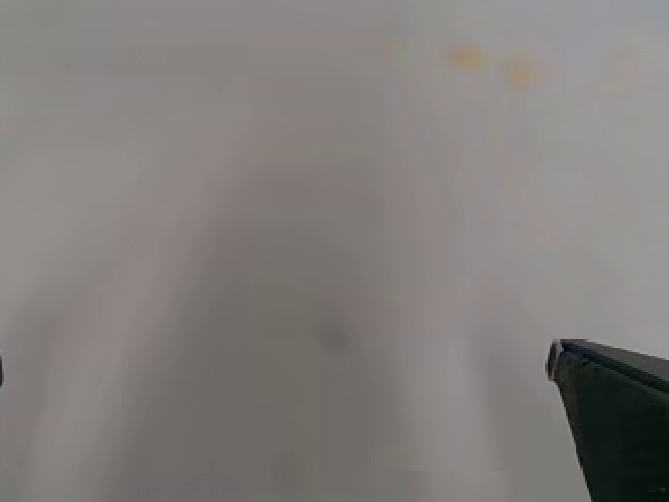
From the viewpoint of this photo, the point at (x=322, y=330) is 6.2 inches away.
From the camera's viewpoint, the closer of the point at (x=517, y=99) and the point at (x=188, y=398) is the point at (x=188, y=398).
The depth at the point at (x=429, y=416) is 5.7 inches.
